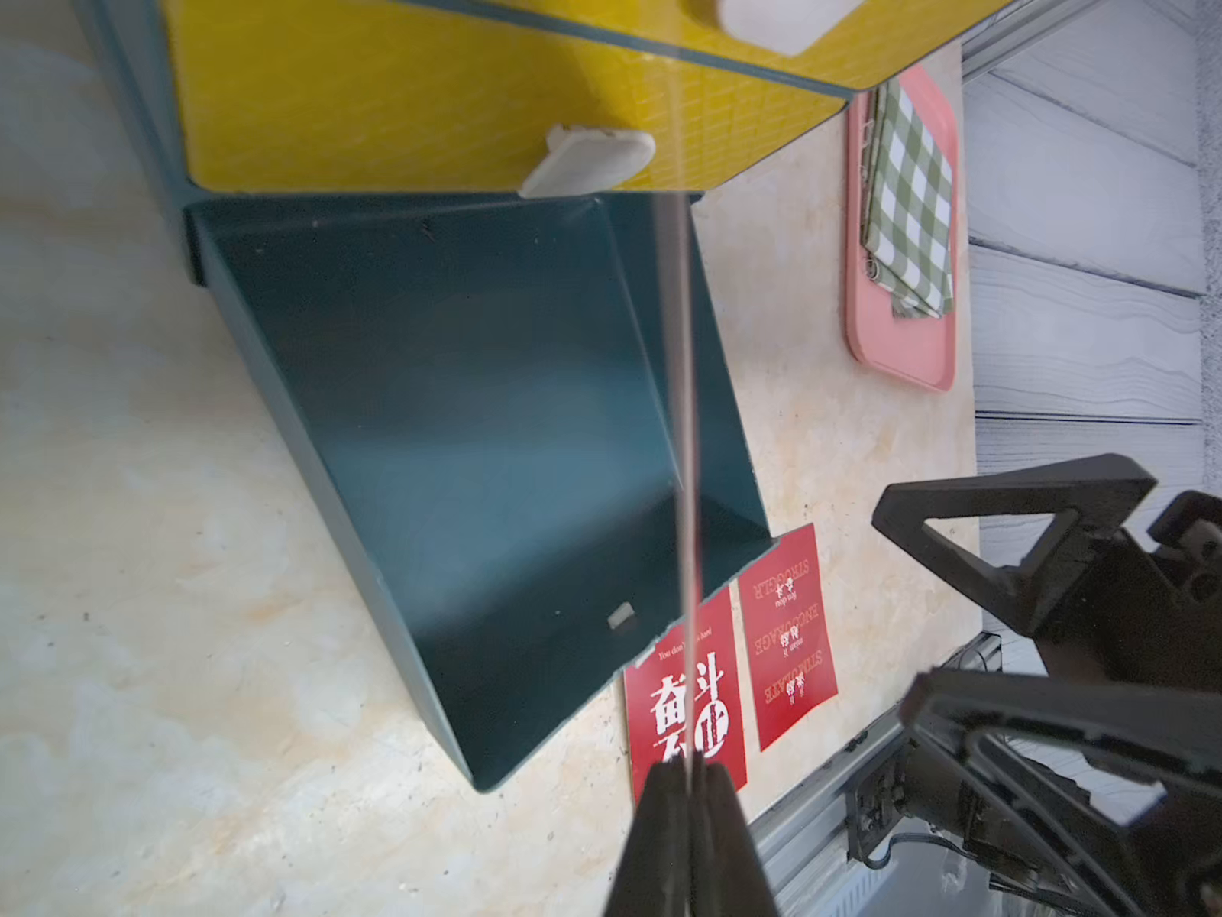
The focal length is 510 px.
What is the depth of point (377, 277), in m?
0.211
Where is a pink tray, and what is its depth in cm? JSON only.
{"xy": [906, 348], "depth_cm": 53.4}
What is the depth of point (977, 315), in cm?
69.9
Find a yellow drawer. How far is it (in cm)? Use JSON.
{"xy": [331, 93], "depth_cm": 9.5}
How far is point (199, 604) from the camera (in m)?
0.176
